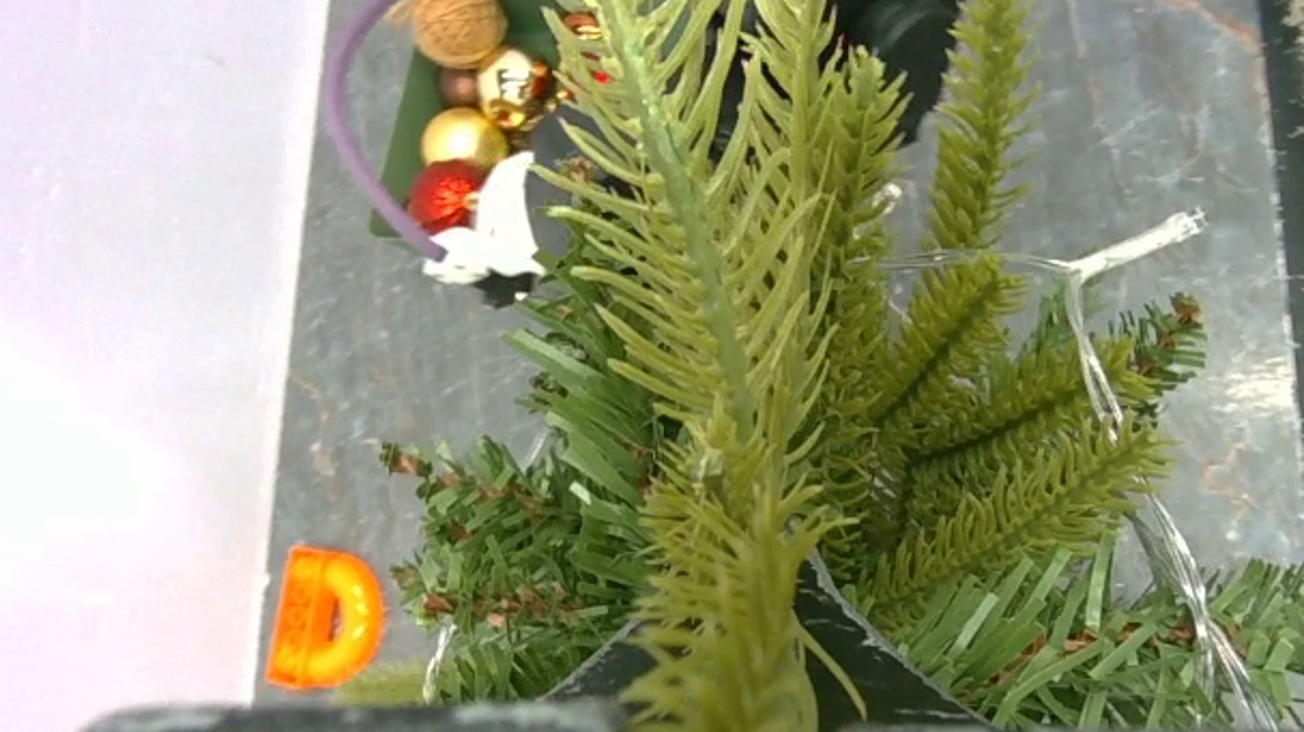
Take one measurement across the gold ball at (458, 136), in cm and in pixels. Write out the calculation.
Actual size ≈ 5.6 cm
Endpoints: (424, 132), (507, 144)
Apparent size = √((507 − 424)² + (144 − 132)²) = 84 px
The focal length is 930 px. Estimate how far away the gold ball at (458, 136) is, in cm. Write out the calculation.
Depth = focal length × actual size / apparent size = 930 × 5.6 / 84 = 62.0 cm
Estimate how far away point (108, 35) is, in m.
0.657
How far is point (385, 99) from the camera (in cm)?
74.6
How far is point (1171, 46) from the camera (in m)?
0.472
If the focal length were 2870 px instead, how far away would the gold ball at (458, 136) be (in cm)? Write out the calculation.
Depth = focal length × actual size / apparent size = 2870 × 5.6 / 84 = 191.3 cm
